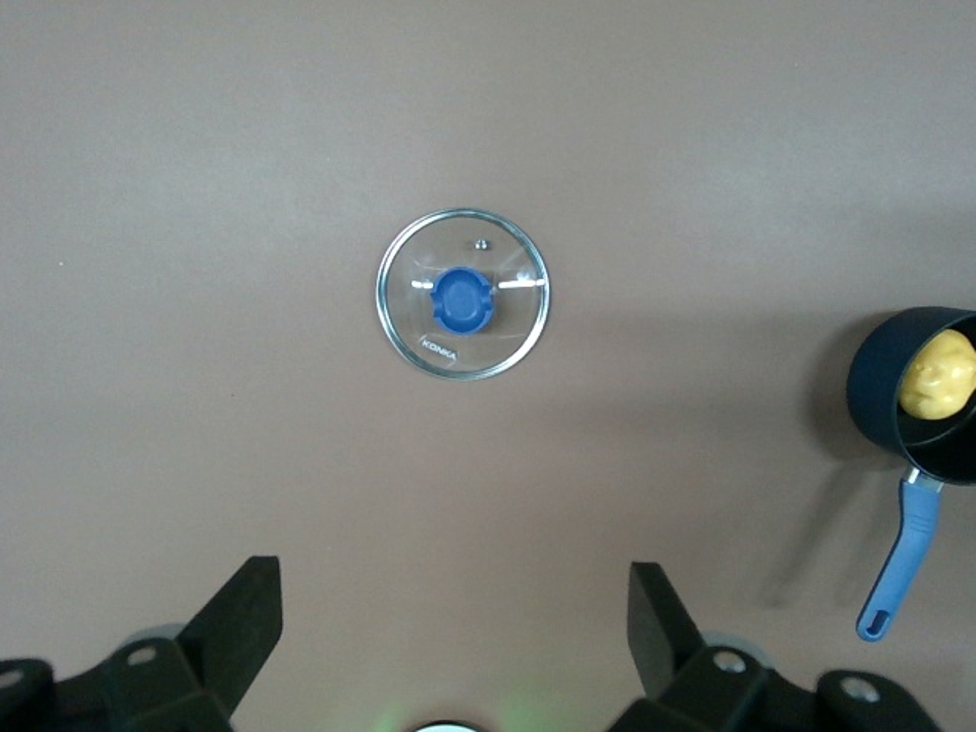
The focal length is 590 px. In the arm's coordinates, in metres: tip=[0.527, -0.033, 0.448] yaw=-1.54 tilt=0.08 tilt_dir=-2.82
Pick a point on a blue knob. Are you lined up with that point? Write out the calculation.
Blue knob: pixel (462, 290)
Spot straight below the gripper: (472, 361)
Gap right in the image ≈ -0.007 m
Gap up in the image ≈ 0.074 m
Image right, in the arm's axes = (cos(yaw), sin(yaw)) = (cos(-1.54), sin(-1.54)) = (0.031, -1.000)
Image up, in the arm's axes = (-sin(yaw), cos(yaw)) = (1.000, 0.031)
Move = gap right * image right + gap up * image up = -0.007 * (0.031, -1.000) + 0.074 * (1.000, 0.031) = (0.074, 0.009) m
New position = tip + move = (0.527, -0.033) + (0.074, 0.009) = (0.601, -0.024) m
Length of the move = sqrt(0.074^2 + 0.009^2) = 0.075 m
Lined up (within 0.02 m)? 0.075 >= 0.02, so no
